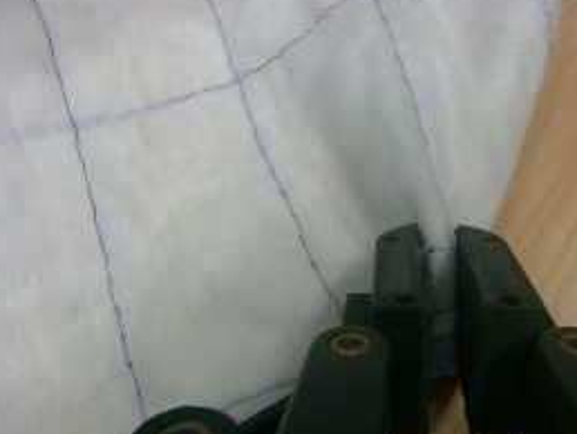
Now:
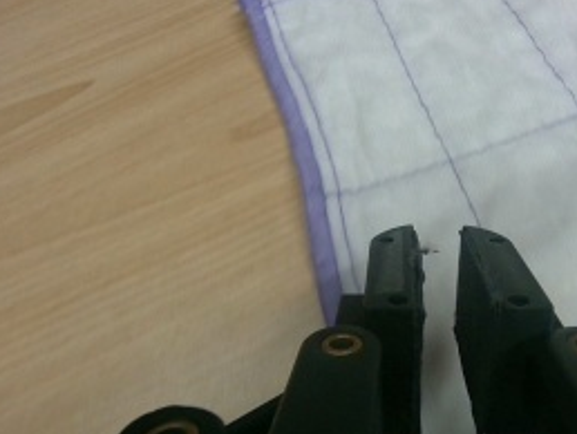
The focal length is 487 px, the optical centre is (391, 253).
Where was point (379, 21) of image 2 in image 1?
out of view
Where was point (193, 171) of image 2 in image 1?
out of view
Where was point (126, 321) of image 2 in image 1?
out of view
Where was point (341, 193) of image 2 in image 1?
out of view
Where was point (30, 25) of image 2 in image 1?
out of view
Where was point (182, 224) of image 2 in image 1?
out of view
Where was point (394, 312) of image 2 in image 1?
on the gripper
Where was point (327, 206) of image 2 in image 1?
out of view
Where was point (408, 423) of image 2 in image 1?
on the gripper
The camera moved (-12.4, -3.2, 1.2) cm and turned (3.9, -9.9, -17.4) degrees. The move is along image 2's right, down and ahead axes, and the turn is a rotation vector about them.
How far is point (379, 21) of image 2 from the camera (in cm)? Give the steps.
In image 1: out of view, so can't triangulate
Estimated depth: about 17.9 cm
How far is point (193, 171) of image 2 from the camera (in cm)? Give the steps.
In image 1: out of view, so can't triangulate
Estimated depth: about 15.2 cm
